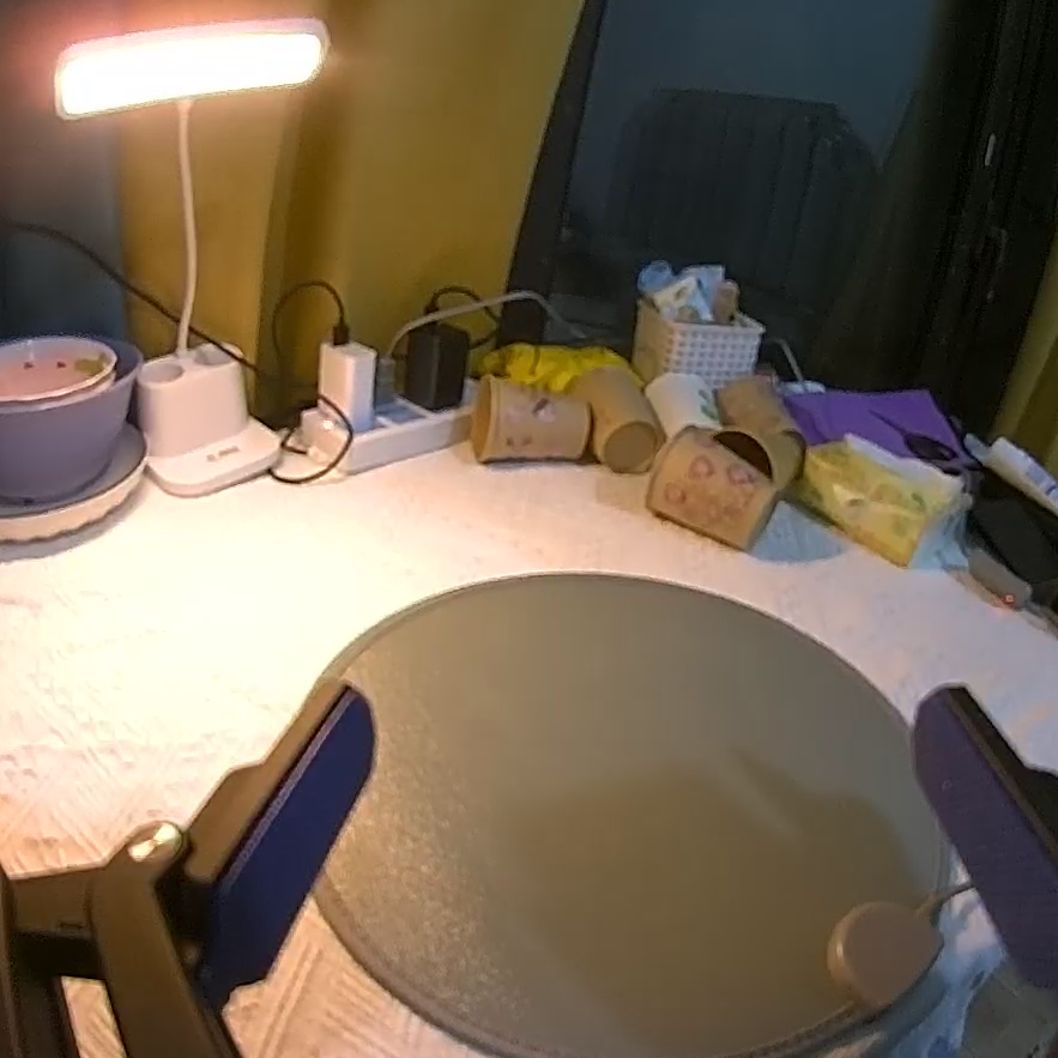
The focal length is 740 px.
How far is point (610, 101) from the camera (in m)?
0.69
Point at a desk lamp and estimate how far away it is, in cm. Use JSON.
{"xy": [206, 445], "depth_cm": 49.3}
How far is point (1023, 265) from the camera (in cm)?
110.7
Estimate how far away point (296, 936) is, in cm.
21.2
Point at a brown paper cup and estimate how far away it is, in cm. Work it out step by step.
Position in the image: (519, 423)
Endpoints: (472, 419), (590, 419)
Apparent size = 590 - 472 = 118 px
Real size: about 9.7 cm
Distance from the camera = focal length * real size / apparent size = 740 * 9.7 / 118 = 60.8 cm
